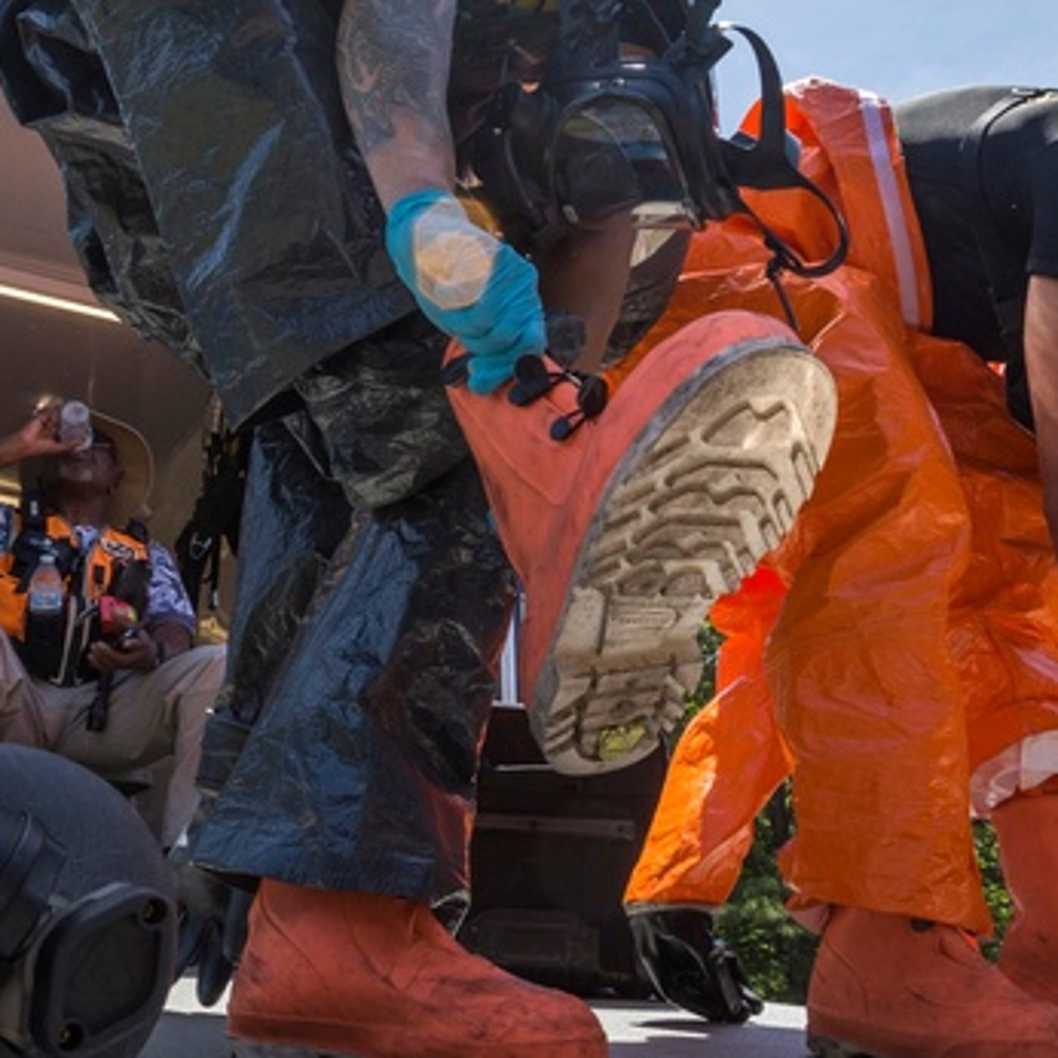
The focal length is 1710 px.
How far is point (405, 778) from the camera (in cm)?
141.2
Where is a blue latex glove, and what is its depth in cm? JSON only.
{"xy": [466, 282], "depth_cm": 124.6}
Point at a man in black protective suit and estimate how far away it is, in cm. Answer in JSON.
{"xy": [340, 236], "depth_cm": 139.0}
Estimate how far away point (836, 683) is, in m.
1.80
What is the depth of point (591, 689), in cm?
128.4
